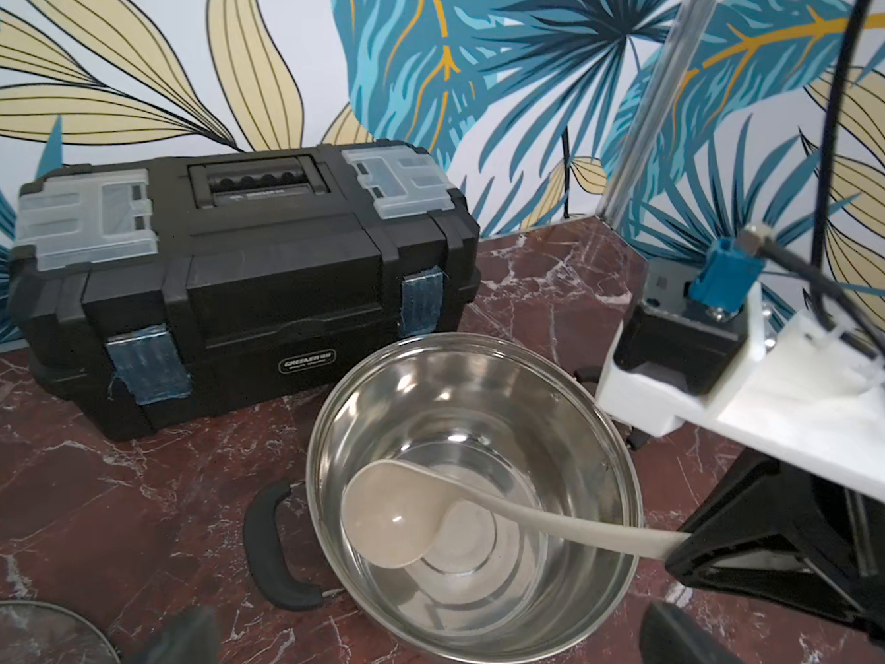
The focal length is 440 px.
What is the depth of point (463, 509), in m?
0.45
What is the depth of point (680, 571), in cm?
20.8
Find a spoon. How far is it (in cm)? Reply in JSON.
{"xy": [399, 499], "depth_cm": 34.4}
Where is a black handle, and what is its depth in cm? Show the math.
Location: (299, 596)
Endpoints: (258, 493), (295, 610)
Span in pixels = sqrt((295 - 258)^2 + (610 - 493)^2) = 123 px
True span: about 7.6 cm
Depth = focal length * true span / span in pixels = 440 * 7.6 / 123 = 27.2 cm
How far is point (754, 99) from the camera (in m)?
0.63
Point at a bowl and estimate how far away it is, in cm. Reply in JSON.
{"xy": [457, 403], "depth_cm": 46.0}
